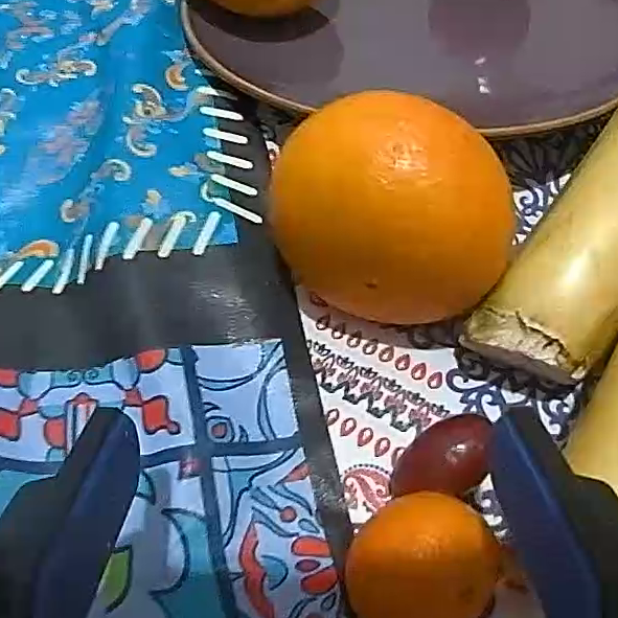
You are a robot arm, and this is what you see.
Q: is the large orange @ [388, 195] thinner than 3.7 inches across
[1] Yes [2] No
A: 1
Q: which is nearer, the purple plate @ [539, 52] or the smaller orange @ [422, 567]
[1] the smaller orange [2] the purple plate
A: 1
